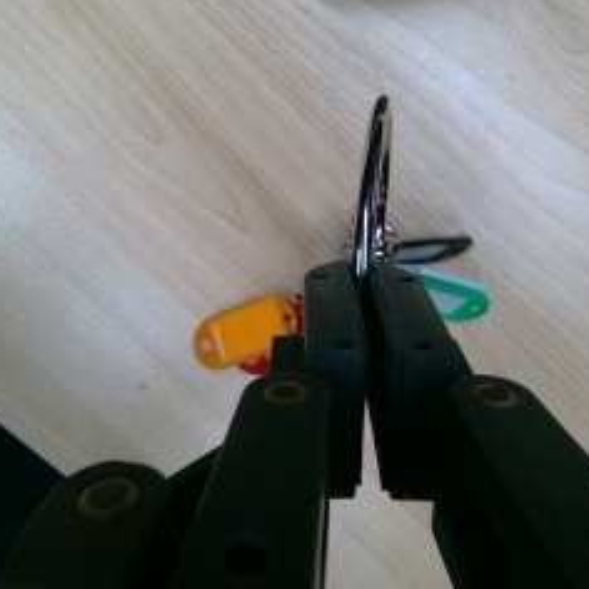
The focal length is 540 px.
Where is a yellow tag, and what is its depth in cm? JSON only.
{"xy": [235, 333], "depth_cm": 21.5}
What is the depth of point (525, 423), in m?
0.068
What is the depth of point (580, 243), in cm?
24.1
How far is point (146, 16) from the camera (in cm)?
21.0
